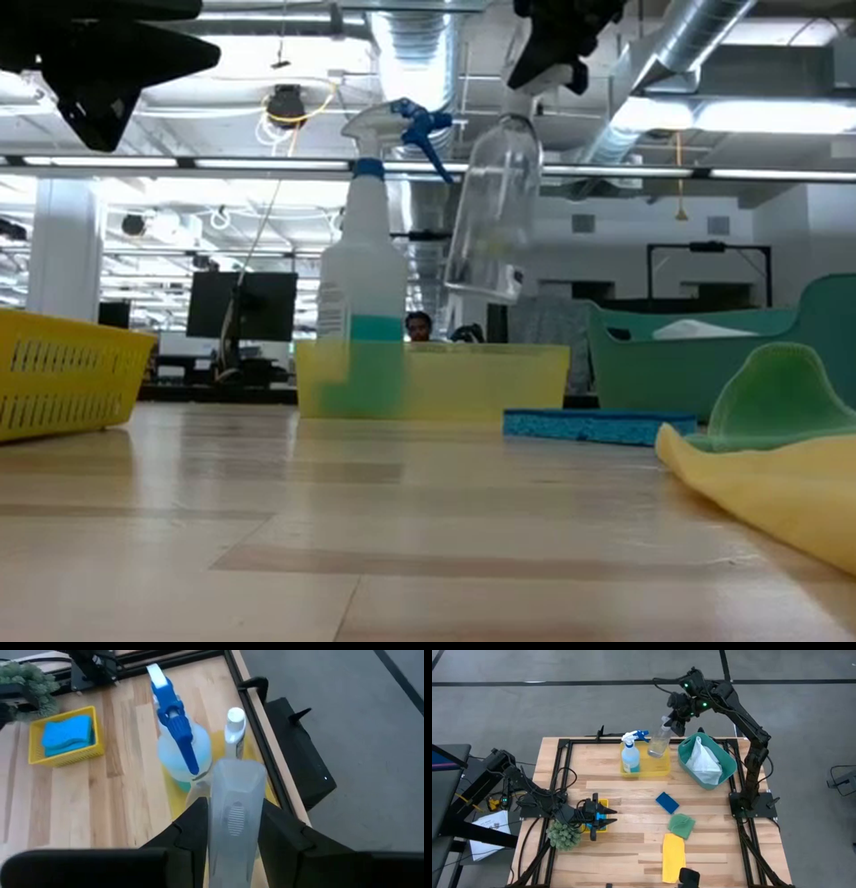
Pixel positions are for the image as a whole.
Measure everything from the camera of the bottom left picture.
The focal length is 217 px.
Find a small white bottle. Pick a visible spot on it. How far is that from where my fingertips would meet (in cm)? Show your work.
Where the fingertips would meet: pixel (233, 806), depth: about 10.9 cm
Small white bottle: pixel (234, 729), depth: about 33.4 cm
Ahead = object depth - fingertip depth = 33.4 - 10.9 = 22.5 cm
Right of the fingertips: about 2.4 cm
Down from the fingertips: about -8.2 cm
Distance = sqrt(ahead^2 + right^2 + down^2) = sqrt(22.5^2 + 2.4^2 + (-8.2)^2) = 24.1 cm
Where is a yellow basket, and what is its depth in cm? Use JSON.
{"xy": [65, 736], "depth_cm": 48.1}
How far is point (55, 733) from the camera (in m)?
0.49
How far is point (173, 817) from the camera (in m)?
0.46
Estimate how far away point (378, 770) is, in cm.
128.5
